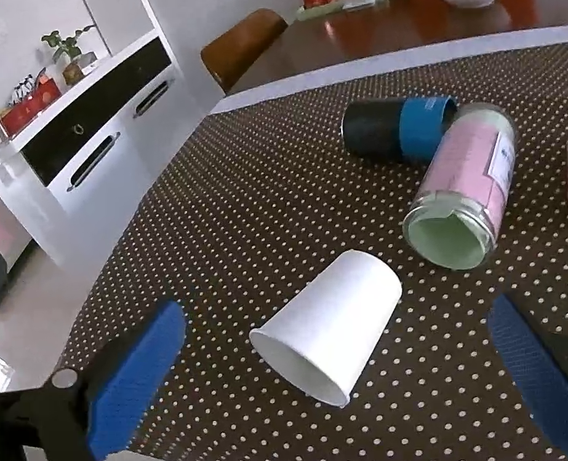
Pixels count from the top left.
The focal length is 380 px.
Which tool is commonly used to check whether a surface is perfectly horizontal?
A spirit level
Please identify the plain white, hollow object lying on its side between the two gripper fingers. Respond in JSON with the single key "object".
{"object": "paper cup"}
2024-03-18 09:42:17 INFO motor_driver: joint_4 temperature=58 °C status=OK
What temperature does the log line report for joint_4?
58 °C
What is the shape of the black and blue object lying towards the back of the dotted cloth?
Cylindrical
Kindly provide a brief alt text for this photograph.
Gripper above a table with containers lying on their sides
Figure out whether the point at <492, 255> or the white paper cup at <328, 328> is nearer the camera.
the white paper cup at <328, 328>
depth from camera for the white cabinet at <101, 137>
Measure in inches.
49.3 inches
